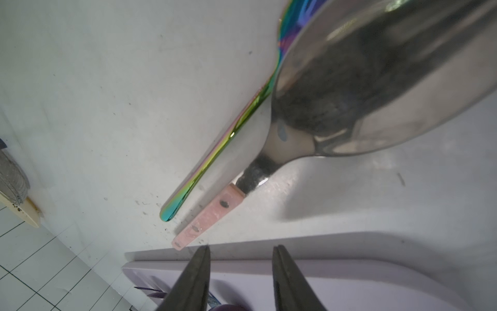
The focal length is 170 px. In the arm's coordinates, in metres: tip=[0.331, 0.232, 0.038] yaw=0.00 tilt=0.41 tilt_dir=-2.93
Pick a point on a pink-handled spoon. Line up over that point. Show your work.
Pink-handled spoon: pixel (349, 94)
Going straight down, the gripper lands at: (258, 221)
Offset right in the image ~ 0.031 m
Offset up in the image ~ 0.078 m
Image right, in the arm's axes = (cos(yaw), sin(yaw)) = (cos(0.00), sin(0.00)) = (1.000, 0.000)
Image up, in the arm's axes = (-sin(yaw), cos(yaw)) = (0.000, 1.000)
Move = offset right * image right + offset up * image up = 0.031 * (1.000, 0.000) + 0.078 * (0.000, 1.000) = (0.031, 0.078) m
New position = tip + move = (0.331, 0.232) + (0.031, 0.078) = (0.362, 0.310) m
Length of the move = sqrt(0.031**2 + 0.078**2) = 0.084 m
Lined up before the move (within 0.02 m)? 0.084 >= 0.02, so no
